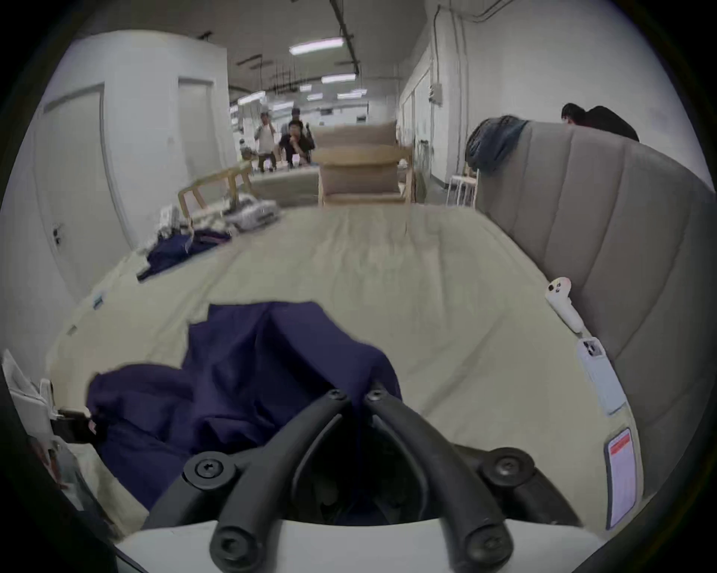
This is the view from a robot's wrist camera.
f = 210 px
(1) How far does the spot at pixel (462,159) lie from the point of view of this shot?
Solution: Approx. 272.0 cm.
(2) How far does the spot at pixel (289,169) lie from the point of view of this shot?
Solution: Approx. 224.8 cm.
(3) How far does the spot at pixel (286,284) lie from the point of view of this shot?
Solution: Approx. 43.2 cm.
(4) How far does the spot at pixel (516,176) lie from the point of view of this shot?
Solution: Approx. 46.2 cm.
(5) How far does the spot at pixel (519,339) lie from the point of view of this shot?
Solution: Approx. 28.5 cm.
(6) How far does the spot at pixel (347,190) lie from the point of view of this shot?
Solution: Approx. 102.1 cm.
